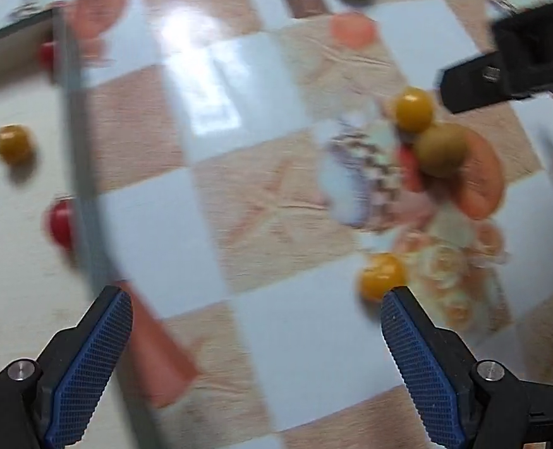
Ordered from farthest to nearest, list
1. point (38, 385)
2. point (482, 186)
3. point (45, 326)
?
point (482, 186) → point (45, 326) → point (38, 385)

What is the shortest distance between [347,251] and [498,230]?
0.083 m

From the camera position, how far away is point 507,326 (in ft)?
0.551

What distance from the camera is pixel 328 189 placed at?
18.1 centimetres

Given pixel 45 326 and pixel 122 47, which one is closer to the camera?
pixel 45 326

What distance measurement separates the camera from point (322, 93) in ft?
0.630

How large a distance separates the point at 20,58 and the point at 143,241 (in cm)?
14.3

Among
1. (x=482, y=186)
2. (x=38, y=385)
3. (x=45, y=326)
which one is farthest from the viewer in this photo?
(x=482, y=186)

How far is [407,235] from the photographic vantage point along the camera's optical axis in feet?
0.582

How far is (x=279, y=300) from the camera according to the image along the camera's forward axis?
169 millimetres

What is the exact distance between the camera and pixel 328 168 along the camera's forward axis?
183 mm

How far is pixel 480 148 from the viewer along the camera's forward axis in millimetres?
189

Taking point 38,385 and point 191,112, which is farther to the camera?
point 191,112

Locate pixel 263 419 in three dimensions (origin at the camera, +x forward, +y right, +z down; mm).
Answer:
(158, -5, 87)

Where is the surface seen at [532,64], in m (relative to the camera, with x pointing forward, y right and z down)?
(0.079, 0.068, -0.039)

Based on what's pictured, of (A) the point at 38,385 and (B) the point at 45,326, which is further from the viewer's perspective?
(B) the point at 45,326

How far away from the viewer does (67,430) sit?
0.221ft

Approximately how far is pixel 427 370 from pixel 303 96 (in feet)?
0.488

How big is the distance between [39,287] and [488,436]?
0.185m

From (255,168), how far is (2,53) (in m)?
0.170

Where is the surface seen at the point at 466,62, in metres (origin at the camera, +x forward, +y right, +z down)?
(0.120, 0.070, -0.057)

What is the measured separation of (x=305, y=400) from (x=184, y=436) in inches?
2.22

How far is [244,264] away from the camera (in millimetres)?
172
